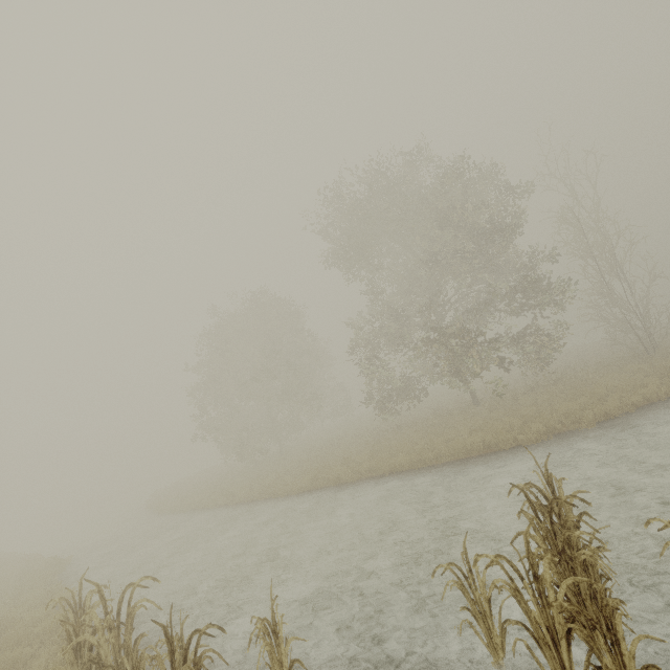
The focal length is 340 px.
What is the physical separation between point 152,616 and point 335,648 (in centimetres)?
583

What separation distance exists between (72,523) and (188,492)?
84.1 feet

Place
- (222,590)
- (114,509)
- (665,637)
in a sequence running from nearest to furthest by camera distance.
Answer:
1. (665,637)
2. (222,590)
3. (114,509)

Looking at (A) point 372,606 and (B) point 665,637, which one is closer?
(B) point 665,637

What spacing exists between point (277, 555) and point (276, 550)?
44cm

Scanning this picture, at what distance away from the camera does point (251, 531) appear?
41.6 feet

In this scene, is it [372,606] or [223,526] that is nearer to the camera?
[372,606]

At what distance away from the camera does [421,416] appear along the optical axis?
24.5m

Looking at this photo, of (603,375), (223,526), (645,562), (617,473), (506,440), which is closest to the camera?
(645,562)

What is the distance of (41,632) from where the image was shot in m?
8.05

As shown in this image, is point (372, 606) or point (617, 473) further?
point (617, 473)

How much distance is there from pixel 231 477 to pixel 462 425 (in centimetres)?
1896

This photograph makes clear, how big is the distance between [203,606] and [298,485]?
8172mm

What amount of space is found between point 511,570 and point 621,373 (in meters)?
15.7

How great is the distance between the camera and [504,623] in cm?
408

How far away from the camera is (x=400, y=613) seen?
552 centimetres

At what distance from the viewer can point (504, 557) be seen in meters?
3.44

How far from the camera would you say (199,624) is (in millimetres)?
7203

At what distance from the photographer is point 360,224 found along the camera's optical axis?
2184cm

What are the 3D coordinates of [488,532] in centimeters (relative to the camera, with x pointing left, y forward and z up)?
(-328, 716, -422)

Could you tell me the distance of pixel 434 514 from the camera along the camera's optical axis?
29.1ft

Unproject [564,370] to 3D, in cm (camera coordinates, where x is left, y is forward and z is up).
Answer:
(-1541, 2247, -235)
